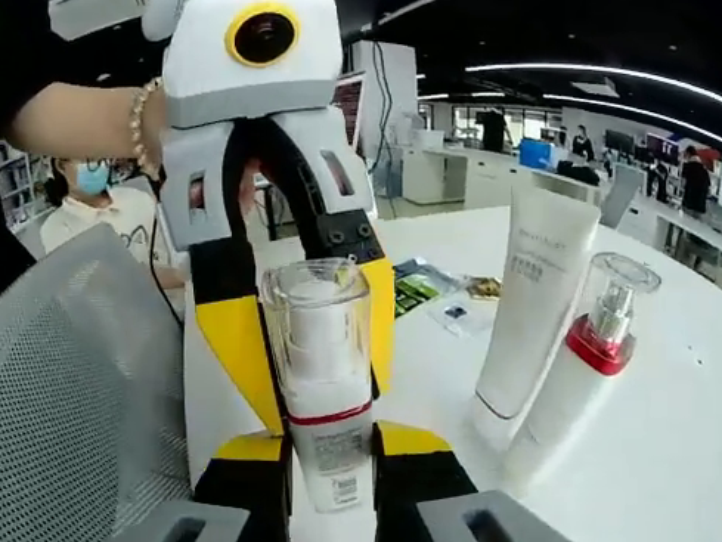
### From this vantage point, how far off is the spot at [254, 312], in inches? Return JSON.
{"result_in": 3.7}

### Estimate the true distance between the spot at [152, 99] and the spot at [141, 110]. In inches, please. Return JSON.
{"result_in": 0.4}

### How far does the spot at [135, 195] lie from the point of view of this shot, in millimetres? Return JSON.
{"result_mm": 746}

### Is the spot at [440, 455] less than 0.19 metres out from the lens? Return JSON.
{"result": true}

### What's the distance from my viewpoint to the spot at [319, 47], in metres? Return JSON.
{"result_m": 0.103}

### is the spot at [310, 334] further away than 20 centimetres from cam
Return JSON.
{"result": false}

